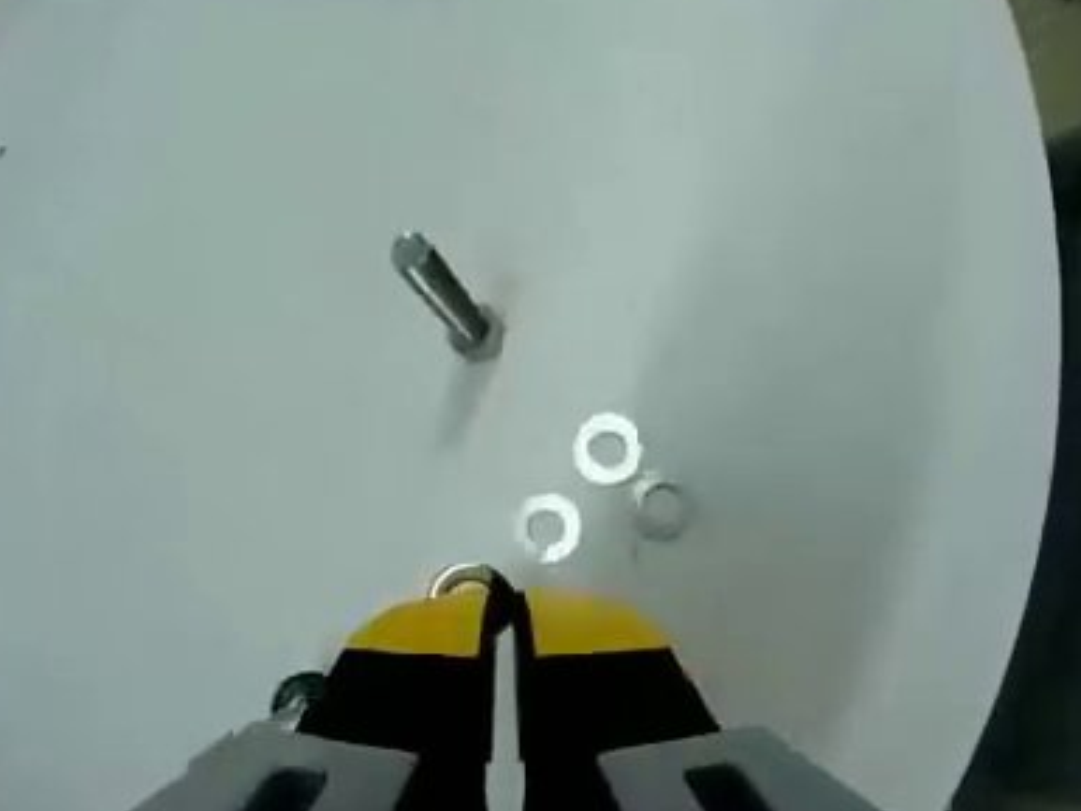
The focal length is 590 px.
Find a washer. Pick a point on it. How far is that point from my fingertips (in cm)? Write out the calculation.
Where the fingertips would meet: pixel (482, 556), depth ~ 12.4 cm
Washer: pixel (605, 427), depth ~ 16.8 cm
Forward = object depth - fingertip depth = 16.8 - 12.4 = 4.4 cm
Right of the fingertips ~ 3.5 cm
Down from the fingertips ~ -2.1 cm
Distance = sqrt(forward**2 + right**2 + down**2) = sqrt(4.4**2 + 3.5**2 + (-2.1)**2) = 6.0 cm
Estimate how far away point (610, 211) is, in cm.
18.8
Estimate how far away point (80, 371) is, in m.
0.222
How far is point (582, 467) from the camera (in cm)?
16.6
